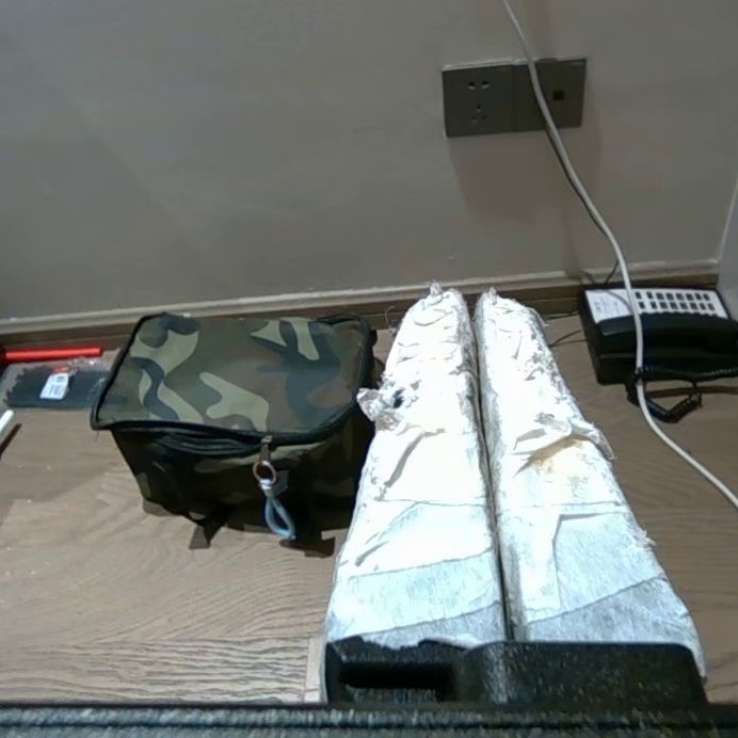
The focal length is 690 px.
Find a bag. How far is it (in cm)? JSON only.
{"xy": [230, 416], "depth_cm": 78.2}
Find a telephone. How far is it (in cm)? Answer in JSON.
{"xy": [700, 345], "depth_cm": 94.4}
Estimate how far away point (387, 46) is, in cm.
81.4
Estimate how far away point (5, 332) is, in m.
1.11
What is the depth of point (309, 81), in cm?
84.4
